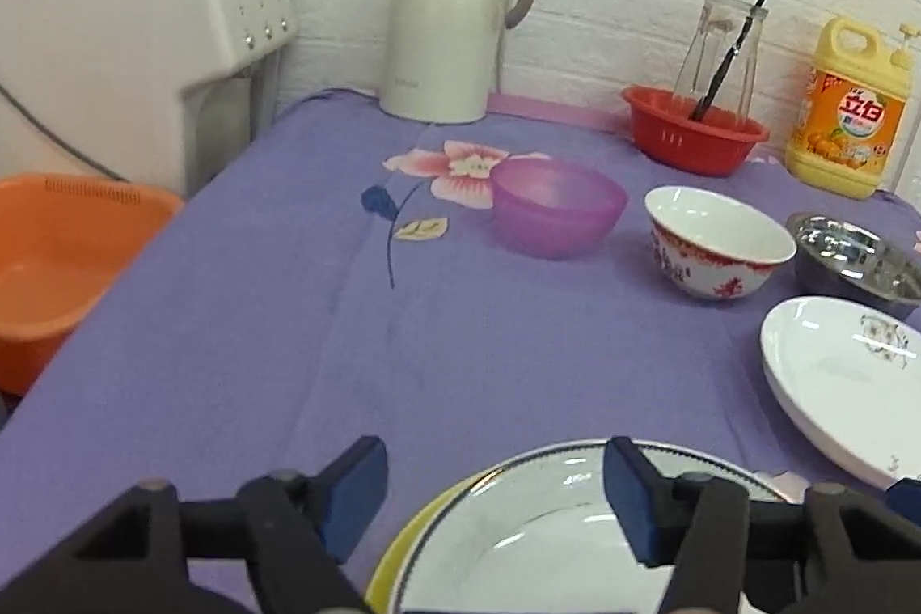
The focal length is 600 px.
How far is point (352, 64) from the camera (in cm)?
73.9
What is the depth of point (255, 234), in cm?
37.7
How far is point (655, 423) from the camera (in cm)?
29.3
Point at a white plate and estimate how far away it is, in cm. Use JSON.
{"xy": [881, 401], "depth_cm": 33.6}
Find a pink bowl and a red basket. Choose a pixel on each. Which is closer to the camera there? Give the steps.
Pink bowl: at (563, 226), depth ≈ 39.1 cm
Red basket: at (688, 146), depth ≈ 63.2 cm
Depths: 39.1 < 63.2
Closer to the camera: pink bowl
